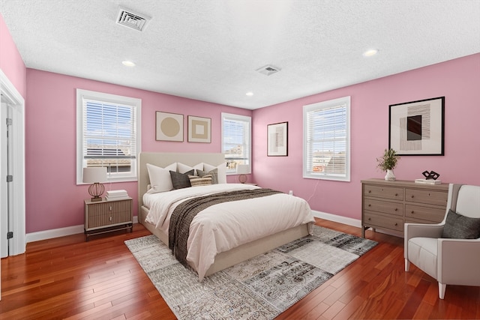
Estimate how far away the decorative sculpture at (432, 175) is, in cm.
318.0
